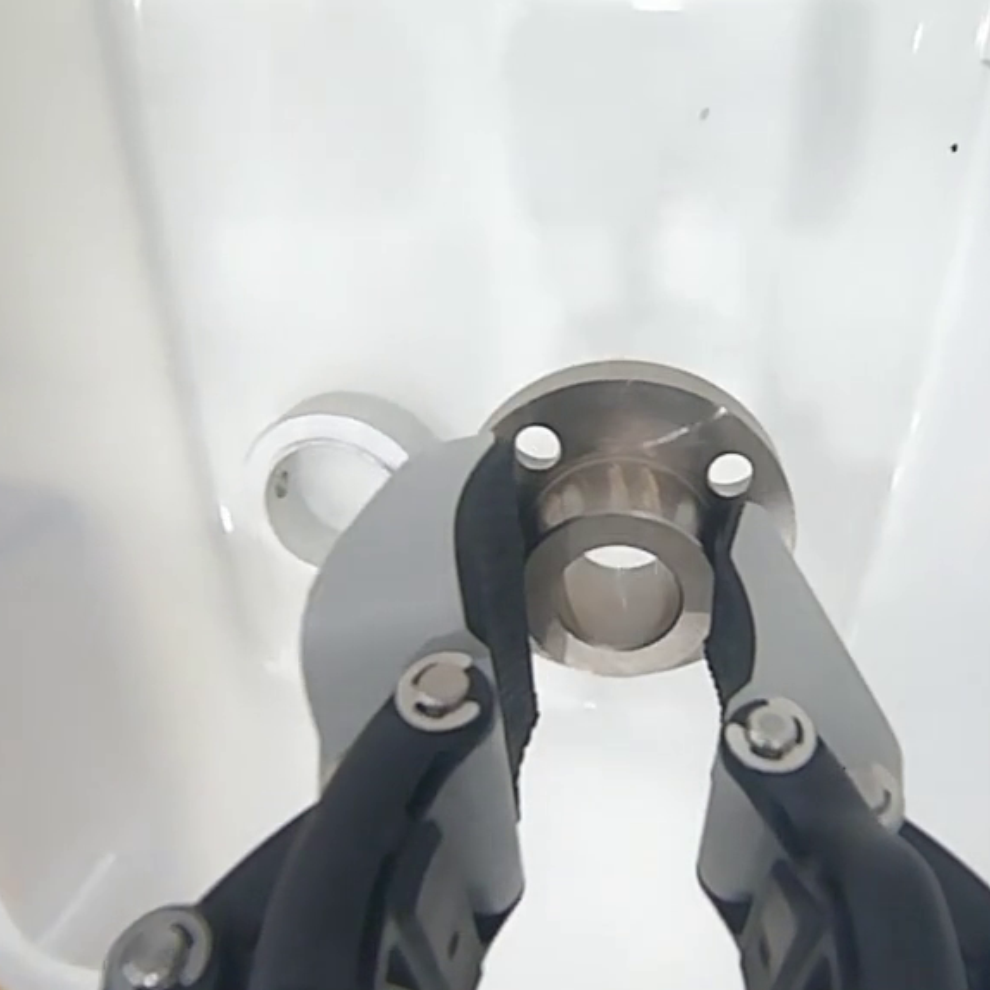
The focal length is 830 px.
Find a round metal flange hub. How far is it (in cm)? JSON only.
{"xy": [633, 459], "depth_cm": 12.5}
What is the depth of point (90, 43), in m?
0.166
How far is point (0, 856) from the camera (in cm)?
15.9
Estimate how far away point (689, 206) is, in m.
0.168
